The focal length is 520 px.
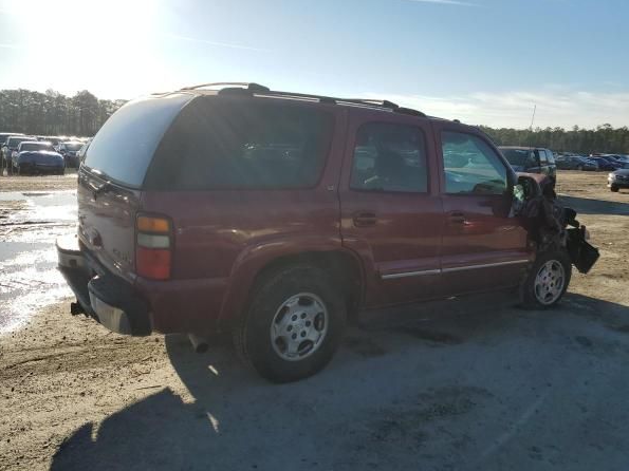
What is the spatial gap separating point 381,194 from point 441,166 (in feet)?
2.46

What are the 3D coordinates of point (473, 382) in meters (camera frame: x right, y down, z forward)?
(1.19, 1.11, 3.87)

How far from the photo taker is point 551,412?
11.4ft

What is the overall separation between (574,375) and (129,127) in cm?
389

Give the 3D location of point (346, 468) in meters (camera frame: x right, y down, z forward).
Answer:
(0.17, 1.25, 2.77)

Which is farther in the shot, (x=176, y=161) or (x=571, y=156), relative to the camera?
(x=571, y=156)

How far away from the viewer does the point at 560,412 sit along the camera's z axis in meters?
3.48

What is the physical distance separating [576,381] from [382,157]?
89.6 inches

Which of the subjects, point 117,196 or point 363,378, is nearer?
point 117,196

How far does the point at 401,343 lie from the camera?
4.60m

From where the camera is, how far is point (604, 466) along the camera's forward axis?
2896 mm

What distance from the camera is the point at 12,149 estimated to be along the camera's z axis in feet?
84.8

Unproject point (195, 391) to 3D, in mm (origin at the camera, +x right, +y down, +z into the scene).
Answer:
(-827, 1079, 3579)

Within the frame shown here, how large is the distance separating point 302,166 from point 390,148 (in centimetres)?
87

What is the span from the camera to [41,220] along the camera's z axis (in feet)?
32.6

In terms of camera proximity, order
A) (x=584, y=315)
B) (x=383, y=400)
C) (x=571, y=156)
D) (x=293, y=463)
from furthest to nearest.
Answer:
(x=571, y=156)
(x=584, y=315)
(x=383, y=400)
(x=293, y=463)

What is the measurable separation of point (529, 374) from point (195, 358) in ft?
8.67

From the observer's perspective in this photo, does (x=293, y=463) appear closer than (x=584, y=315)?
Yes

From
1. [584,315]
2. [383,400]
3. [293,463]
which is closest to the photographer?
[293,463]

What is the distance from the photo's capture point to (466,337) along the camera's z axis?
481 cm

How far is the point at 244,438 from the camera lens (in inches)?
119

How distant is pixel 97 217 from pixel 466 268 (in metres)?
3.07

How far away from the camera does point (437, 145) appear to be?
435 centimetres
